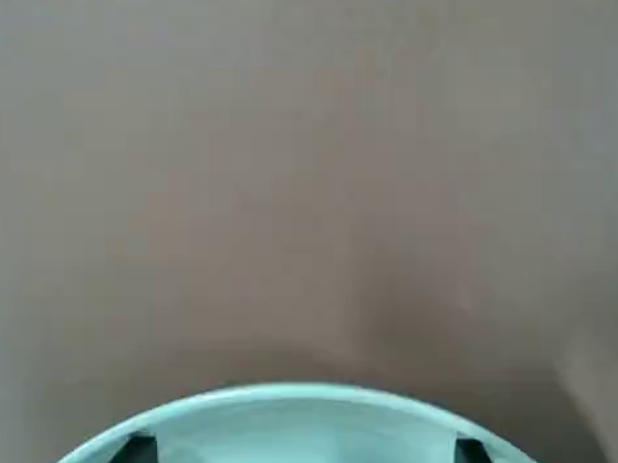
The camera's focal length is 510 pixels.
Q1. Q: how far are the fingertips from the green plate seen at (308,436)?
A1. About 0.007m straight-line.

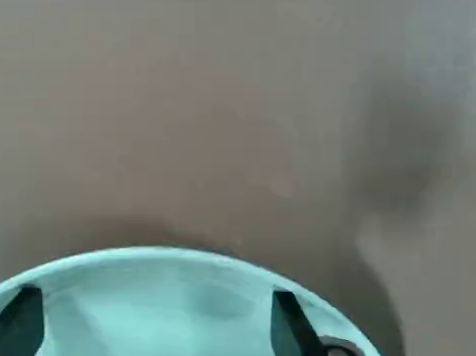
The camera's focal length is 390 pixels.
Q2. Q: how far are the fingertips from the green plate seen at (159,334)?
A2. About 0.016m straight-line.

